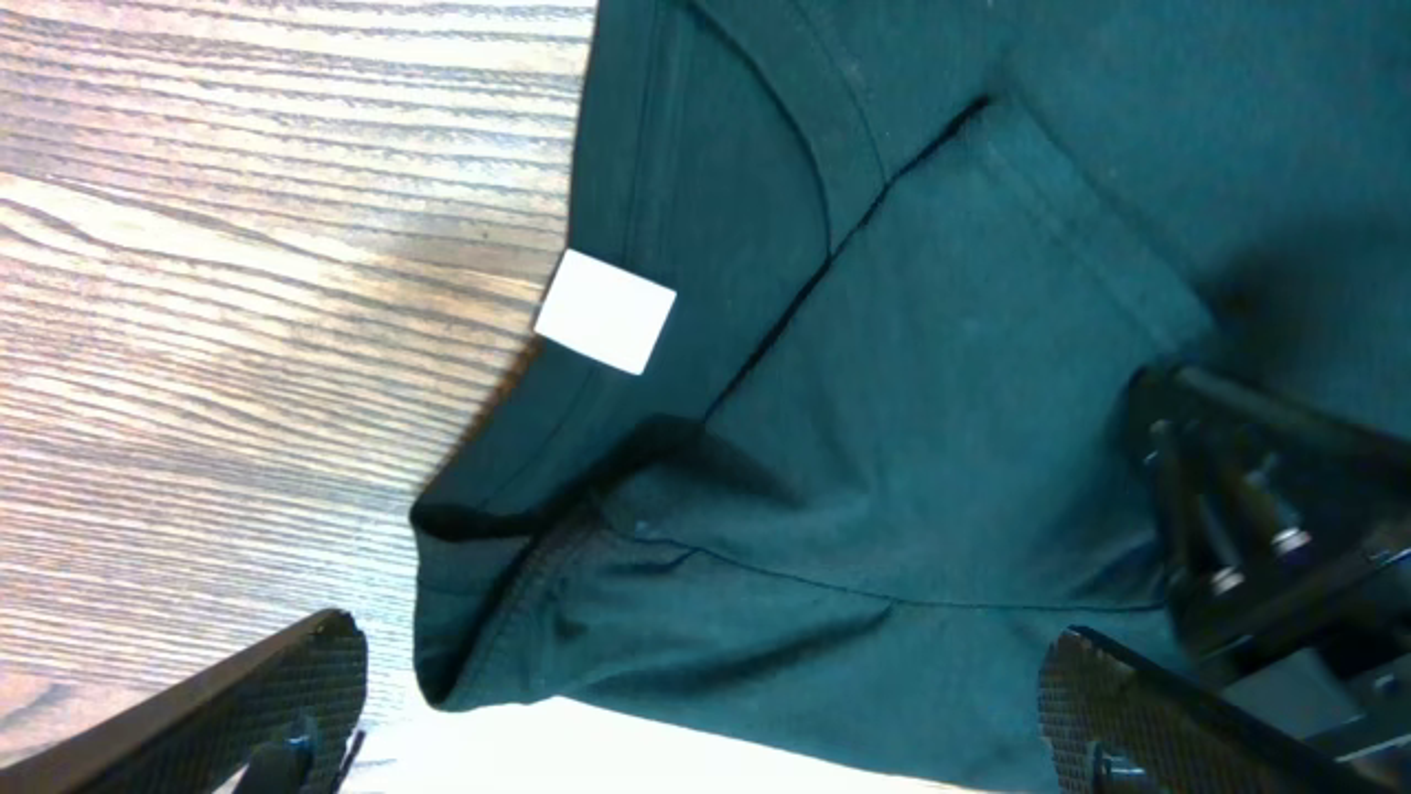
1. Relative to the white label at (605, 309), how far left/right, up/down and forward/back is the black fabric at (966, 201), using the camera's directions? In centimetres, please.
right by 11.0 centimetres, up by 3.4 centimetres and forward by 0.3 centimetres
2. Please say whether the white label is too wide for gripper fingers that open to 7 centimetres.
no
